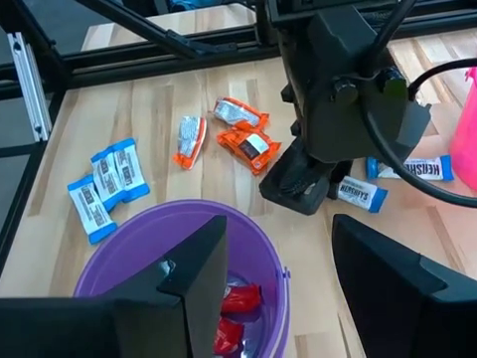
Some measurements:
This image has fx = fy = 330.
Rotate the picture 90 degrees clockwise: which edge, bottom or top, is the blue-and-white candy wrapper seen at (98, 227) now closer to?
top
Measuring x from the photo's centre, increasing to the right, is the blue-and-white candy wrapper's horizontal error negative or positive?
negative
